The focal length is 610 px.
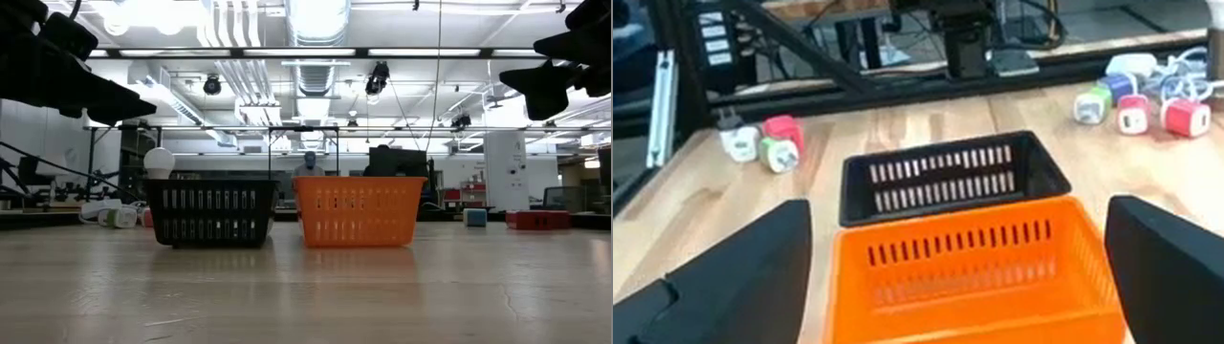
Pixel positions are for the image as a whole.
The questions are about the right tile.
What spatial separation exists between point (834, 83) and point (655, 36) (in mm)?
234

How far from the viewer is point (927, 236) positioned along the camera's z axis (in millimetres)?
382

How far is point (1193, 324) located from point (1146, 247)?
1.4 cm

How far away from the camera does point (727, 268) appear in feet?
0.259

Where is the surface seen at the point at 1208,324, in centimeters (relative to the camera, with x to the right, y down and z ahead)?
(3.7, 1.9, 7.9)

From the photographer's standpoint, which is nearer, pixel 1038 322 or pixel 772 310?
pixel 772 310

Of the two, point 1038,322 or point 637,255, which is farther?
point 637,255

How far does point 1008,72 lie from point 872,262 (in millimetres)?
452

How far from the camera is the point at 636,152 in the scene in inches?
29.17

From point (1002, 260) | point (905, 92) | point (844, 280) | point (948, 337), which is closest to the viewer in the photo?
point (948, 337)

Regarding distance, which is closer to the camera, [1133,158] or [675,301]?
[675,301]

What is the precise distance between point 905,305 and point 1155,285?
31.2cm

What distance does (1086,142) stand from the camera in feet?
1.953

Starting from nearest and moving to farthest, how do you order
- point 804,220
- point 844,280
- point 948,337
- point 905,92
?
point 804,220 < point 948,337 < point 844,280 < point 905,92

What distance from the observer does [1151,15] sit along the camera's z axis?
181.95 inches

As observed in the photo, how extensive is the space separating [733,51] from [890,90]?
228 millimetres

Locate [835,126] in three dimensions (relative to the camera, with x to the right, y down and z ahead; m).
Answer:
(-0.098, -0.055, 0.727)

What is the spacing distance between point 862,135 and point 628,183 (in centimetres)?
25.1

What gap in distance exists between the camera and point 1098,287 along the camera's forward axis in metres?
0.343

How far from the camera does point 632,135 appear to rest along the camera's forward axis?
808mm

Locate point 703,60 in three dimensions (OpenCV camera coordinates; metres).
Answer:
(-0.274, -0.142, 0.770)

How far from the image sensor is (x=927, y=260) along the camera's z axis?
0.389 metres

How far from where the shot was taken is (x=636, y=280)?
0.465 meters
